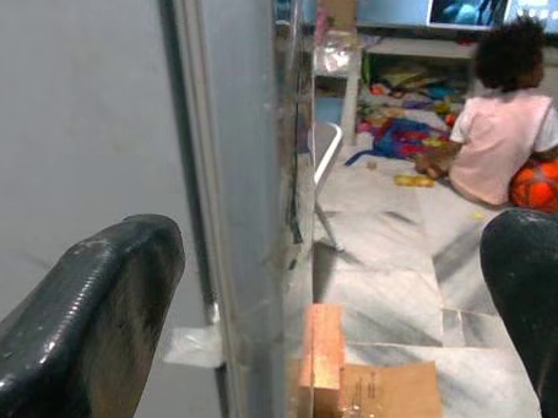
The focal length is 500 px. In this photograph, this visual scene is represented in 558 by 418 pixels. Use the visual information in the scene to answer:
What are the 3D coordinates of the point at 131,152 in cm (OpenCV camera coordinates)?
(-6.8, -2.6, 23.5)

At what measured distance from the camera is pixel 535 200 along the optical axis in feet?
5.22

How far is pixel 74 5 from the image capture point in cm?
20.1

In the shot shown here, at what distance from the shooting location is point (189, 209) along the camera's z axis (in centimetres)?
24.9

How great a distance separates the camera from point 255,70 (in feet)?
0.69

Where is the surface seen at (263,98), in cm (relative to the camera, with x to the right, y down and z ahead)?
(-0.7, -4.8, 21.7)

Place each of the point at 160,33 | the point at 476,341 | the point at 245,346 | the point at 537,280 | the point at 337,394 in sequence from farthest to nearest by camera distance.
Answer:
the point at 476,341
the point at 337,394
the point at 245,346
the point at 160,33
the point at 537,280

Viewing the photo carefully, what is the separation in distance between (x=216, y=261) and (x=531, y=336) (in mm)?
202

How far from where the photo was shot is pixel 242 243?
259 millimetres

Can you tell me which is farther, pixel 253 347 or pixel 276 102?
pixel 253 347

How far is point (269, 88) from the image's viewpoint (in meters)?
0.21

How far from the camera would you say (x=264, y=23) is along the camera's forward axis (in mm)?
201

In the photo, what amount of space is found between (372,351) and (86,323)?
1172 mm

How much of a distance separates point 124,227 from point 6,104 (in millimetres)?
180

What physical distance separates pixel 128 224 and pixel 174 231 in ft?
0.05

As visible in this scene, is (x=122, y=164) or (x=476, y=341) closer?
(x=122, y=164)

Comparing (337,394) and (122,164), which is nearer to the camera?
(122,164)

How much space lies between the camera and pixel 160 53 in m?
0.21

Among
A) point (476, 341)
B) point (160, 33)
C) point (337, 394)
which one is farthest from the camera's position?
point (476, 341)

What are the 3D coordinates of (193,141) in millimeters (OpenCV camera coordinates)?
(-39, -31, 231)

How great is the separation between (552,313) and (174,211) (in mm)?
199

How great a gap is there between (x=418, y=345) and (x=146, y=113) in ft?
3.60

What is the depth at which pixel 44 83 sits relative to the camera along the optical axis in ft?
0.73
